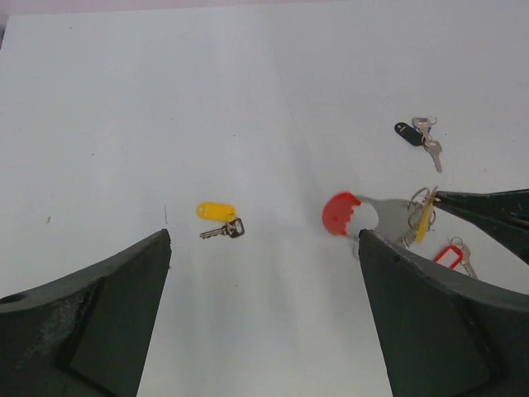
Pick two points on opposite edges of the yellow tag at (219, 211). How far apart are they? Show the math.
Physical size ≈ 4.9 cm
Edges: (196, 209), (235, 214)
Apparent size = √((235 - 196)² + (214 - 209)²) = 39 px
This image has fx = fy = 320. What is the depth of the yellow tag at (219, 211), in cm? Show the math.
Distance = focal length × physical size / apparent size = 320 × 4.9 / 39 = 40.2 cm
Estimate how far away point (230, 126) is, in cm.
45.8
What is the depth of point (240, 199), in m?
0.412
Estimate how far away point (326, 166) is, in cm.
44.0
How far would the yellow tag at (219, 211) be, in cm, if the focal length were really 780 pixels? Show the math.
Distance = focal length × physical size / apparent size = 780 × 4.9 / 39 = 98.0 cm
